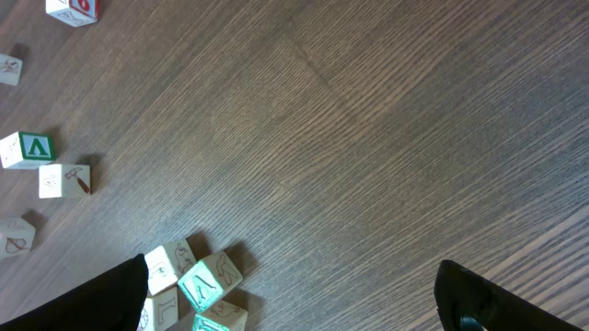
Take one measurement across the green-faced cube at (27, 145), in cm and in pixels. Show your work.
Actual span ≈ 3.7 cm
Edge pixels: (27, 132), (27, 168)
Span in pixels = 168 − 132 = 36 px
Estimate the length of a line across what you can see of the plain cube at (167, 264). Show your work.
Actual span ≈ 3.1 cm
Edge pixels: (158, 246), (176, 282)
Span in pixels = √((176 − 158)² + (282 − 246)²) = 40 px
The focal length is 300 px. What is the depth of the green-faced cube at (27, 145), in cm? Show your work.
Distance from the camera = focal length × actual span / span in pixels = 300 × 3.7 / 36 = 30.8 cm
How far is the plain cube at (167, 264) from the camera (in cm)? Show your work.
Distance from the camera = focal length × actual span / span in pixels = 300 × 3.1 / 40 = 23.2 cm
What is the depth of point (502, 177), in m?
0.18
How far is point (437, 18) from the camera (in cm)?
20.0
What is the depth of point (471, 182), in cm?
19.0
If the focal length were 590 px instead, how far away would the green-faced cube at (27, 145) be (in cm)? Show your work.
Distance from the camera = focal length × actual span / span in pixels = 590 × 3.7 / 36 = 60.6 cm
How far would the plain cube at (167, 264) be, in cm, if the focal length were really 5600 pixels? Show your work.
Distance from the camera = focal length × actual span / span in pixels = 5600 × 3.1 / 40 = 434.0 cm
